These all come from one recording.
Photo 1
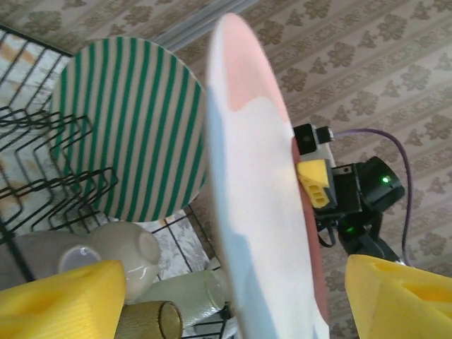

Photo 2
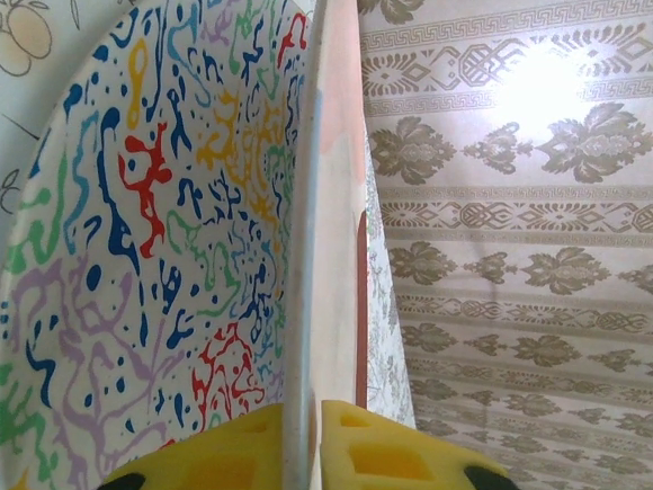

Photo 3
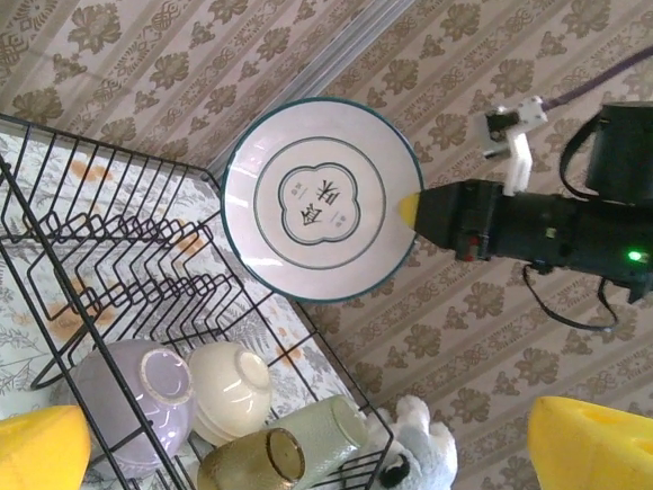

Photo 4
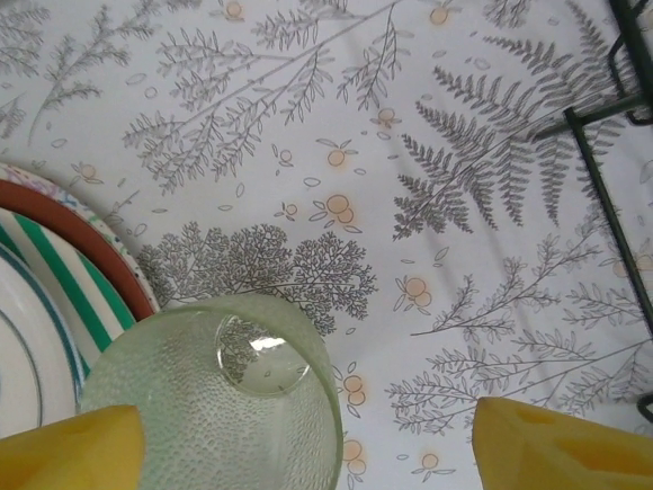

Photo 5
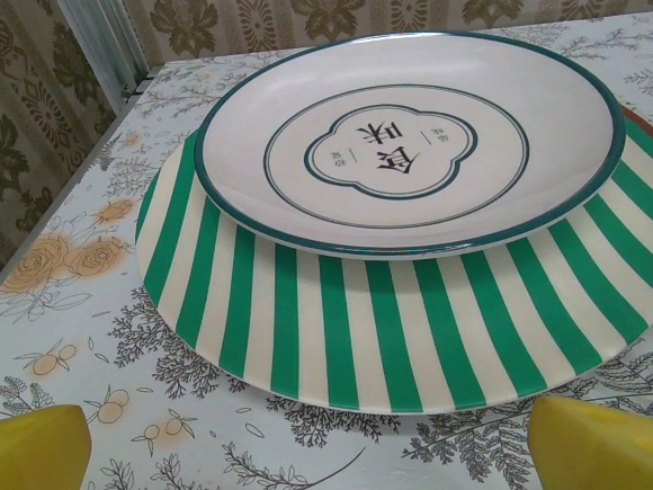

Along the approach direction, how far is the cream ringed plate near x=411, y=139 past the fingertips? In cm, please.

17

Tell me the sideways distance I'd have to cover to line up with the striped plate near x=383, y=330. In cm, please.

right by 3

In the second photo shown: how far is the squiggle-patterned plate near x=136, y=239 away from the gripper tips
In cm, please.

7

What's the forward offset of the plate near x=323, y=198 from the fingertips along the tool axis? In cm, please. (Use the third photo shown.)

36

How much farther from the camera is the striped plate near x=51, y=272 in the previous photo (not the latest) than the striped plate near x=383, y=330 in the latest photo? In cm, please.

7

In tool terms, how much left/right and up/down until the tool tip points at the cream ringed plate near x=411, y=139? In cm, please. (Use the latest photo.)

right by 6, up by 3

